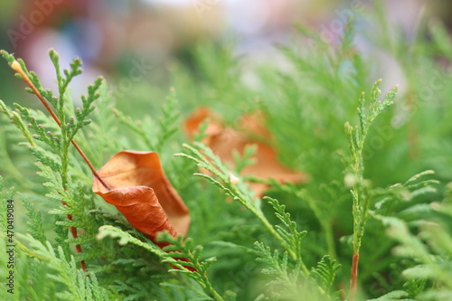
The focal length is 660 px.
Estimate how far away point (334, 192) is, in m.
0.318
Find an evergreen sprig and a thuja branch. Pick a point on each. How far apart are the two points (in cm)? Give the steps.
Evergreen sprig: at (235, 190), depth ≈ 28.2 cm
Thuja branch: at (359, 170), depth ≈ 27.2 cm
Offset in the image plane ≈ 5.2 cm
Depth offset = 28.2 - 27.2 = 1.0 cm
Straight-line distance = sqrt(offset in the image plane^2 + depth offset^2) = sqrt(5.2^2 + 1.0^2) = 5.3 cm
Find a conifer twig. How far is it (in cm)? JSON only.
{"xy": [83, 155], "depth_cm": 27.7}
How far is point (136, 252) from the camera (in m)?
0.292
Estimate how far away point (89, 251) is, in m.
0.284
